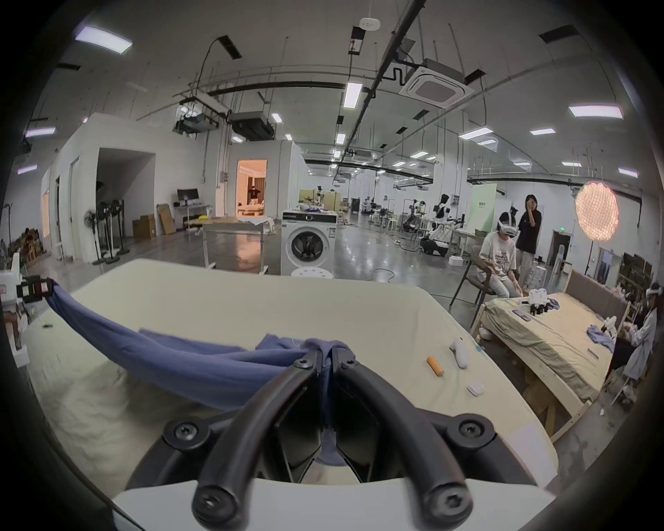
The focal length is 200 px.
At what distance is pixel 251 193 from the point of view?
22.037 ft

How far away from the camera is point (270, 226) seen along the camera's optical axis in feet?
6.50

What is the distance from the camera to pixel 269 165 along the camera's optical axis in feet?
19.68

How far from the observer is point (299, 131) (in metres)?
7.51

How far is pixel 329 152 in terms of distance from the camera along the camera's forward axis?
25.922 feet

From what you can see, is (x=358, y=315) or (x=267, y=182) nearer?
(x=358, y=315)

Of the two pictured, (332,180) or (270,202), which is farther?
(332,180)

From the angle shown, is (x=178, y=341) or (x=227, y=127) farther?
(x=227, y=127)

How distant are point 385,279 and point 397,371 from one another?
2272 millimetres

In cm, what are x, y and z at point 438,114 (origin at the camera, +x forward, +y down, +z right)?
(528.9, -577.9, 403.3)

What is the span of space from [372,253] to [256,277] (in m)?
3.26

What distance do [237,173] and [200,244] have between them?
3.80 metres

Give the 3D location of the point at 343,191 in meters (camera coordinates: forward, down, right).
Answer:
(7.905, -3.162, 0.482)

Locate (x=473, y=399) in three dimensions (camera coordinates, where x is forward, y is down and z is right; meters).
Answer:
(0.353, 0.357, 0.378)

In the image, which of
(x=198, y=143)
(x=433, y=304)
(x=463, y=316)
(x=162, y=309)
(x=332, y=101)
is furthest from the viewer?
(x=332, y=101)

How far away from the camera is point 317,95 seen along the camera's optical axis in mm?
5538

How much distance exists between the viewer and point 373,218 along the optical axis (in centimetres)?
762.0

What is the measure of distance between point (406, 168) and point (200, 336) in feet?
29.67

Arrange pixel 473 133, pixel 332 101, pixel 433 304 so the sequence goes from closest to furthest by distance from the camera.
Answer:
1. pixel 433 304
2. pixel 473 133
3. pixel 332 101

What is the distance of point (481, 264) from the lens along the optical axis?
1.53 m

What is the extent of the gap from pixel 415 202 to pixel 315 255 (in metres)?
6.50

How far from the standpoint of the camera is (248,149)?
5.71 metres

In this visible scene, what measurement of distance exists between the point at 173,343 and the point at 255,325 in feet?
0.91
